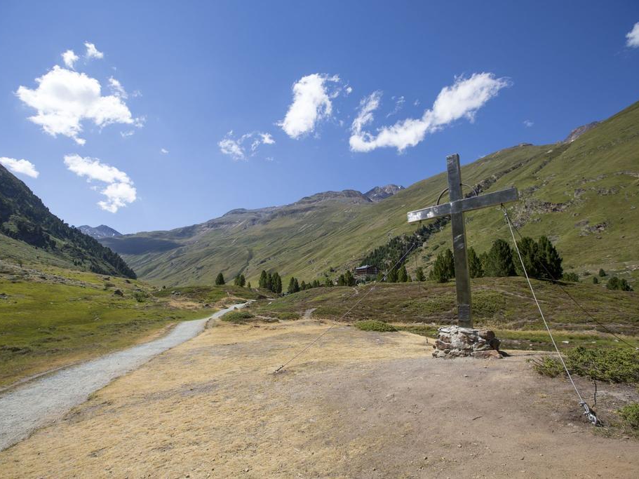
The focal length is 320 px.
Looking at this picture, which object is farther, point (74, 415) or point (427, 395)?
point (74, 415)

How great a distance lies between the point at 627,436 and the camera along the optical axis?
675 cm

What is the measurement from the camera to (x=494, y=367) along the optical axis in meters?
11.7

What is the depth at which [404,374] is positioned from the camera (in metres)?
12.8

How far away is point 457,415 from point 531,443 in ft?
6.50

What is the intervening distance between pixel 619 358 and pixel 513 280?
4099 cm

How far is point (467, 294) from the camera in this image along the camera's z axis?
589 inches

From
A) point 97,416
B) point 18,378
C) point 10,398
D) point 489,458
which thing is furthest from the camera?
point 18,378

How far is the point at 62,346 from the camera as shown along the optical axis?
28.2 metres

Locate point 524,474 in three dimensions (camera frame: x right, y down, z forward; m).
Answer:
(3.57, 4.12, 5.80)

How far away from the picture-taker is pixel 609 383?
9016mm

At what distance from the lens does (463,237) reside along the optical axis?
14.9 meters

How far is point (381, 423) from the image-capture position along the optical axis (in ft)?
29.7

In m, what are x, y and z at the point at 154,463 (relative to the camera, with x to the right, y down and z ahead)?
(-4.45, 6.05, 8.46)

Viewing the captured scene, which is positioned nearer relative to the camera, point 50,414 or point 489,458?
point 489,458

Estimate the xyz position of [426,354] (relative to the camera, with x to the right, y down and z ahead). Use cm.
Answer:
(589, 638, 1808)

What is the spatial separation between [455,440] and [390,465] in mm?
1724

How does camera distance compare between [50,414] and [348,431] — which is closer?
[348,431]

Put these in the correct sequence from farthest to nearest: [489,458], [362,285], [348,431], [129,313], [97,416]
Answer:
[362,285] > [129,313] > [97,416] > [348,431] > [489,458]

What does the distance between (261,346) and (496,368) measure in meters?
17.7

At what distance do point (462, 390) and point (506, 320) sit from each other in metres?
26.8

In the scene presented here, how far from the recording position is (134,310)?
197 feet

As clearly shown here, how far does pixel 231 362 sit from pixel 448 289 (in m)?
34.4
